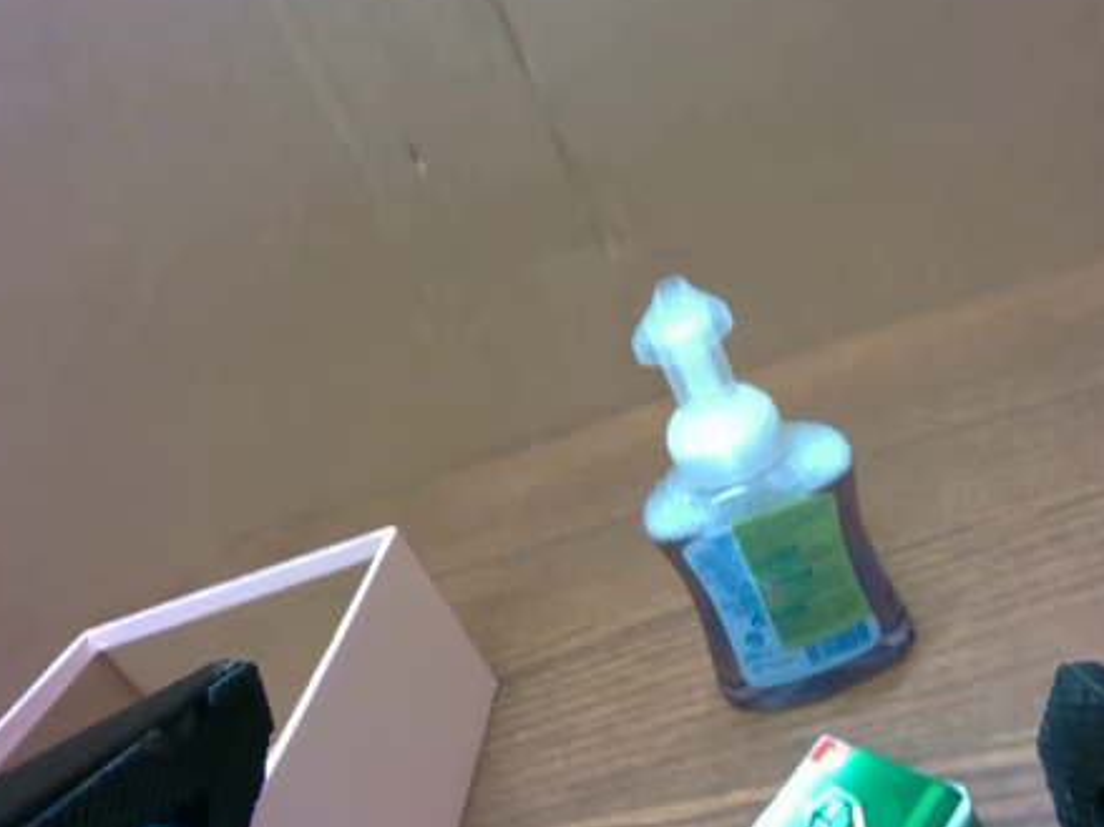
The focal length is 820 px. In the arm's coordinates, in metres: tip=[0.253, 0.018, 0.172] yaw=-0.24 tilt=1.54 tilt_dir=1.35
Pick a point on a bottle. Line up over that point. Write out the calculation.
Bottle: at (755, 519)
Spot straight below the gripper: below the image
Gap right in the image ~ 0.001 m
Gap up in the image ~ 0.174 m
Image right, in the arm's axes = (cos(yaw), sin(yaw)) = (cos(-0.24), sin(-0.24)) = (0.971, -0.238)
Image up, in the arm's axes = (-sin(yaw), cos(yaw)) = (0.238, 0.971)
Move = gap right * image right + gap up * image up = 0.001 * (0.971, -0.238) + 0.174 * (0.238, 0.971) = (0.042, 0.169) m
Goal = tip + move = (0.253, 0.018) + (0.042, 0.169) = (0.295, 0.187) m
Length of the move = sqrt(0.042**2 + 0.169**2) = 0.174 m
Lined up already (within 0.02 m)? 0.174 >= 0.02, so no
